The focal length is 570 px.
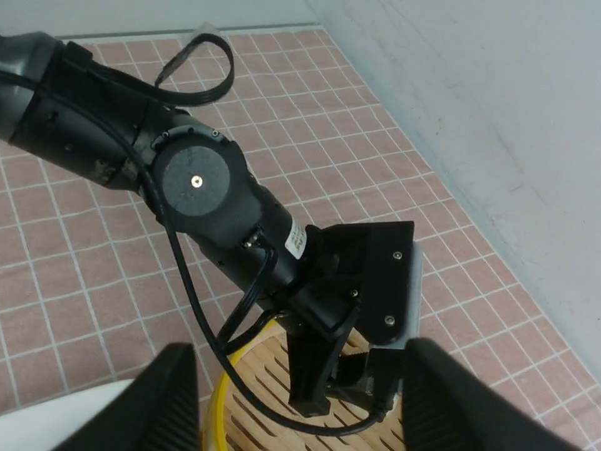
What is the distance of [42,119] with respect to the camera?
10.72 inches

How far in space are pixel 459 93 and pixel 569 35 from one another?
173mm

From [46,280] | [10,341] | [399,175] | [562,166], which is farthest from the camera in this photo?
[399,175]

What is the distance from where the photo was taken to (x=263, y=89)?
86.0cm

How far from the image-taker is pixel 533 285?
28.61 inches

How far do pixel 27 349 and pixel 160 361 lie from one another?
474 millimetres

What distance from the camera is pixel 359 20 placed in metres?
0.935

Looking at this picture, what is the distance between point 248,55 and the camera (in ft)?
2.971

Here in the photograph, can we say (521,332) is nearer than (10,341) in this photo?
No

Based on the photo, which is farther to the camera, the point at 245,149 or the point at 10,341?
the point at 245,149

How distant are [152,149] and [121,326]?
30.1 centimetres

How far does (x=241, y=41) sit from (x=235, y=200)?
26.59 inches

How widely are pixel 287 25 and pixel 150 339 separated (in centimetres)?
66.3

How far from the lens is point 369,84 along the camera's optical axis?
3.098 feet

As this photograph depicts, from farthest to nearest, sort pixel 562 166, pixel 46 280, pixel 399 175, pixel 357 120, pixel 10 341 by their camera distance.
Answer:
pixel 357 120, pixel 399 175, pixel 562 166, pixel 46 280, pixel 10 341

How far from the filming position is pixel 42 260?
0.572 metres

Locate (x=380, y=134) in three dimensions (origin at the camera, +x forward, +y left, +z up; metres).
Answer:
(0.863, -0.120, 0.136)

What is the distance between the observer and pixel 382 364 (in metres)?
0.338

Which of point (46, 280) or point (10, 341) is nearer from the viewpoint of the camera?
point (10, 341)

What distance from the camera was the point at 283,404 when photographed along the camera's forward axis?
1.679ft

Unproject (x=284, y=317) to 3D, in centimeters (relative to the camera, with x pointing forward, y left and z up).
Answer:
(36.8, 1.0, -6.0)

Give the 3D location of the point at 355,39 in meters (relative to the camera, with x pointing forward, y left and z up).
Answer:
(0.952, -0.091, 0.308)

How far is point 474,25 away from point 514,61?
0.257 feet
